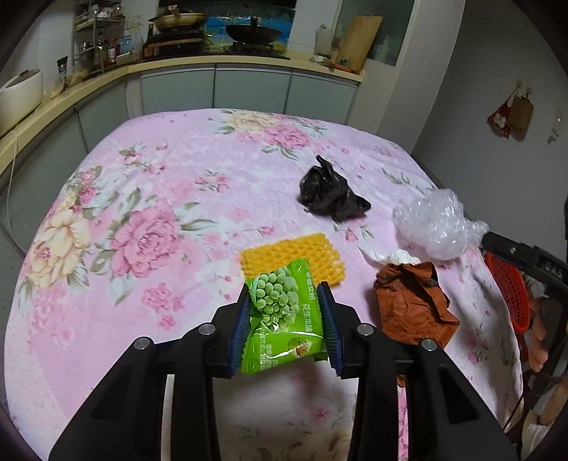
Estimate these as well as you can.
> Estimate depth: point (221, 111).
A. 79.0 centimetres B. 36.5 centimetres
B
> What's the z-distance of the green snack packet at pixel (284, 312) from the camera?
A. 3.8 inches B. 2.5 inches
A
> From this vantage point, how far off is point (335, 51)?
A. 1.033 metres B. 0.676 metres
A
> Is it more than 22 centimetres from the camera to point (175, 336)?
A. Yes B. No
B
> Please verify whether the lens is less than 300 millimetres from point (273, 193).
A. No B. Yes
B
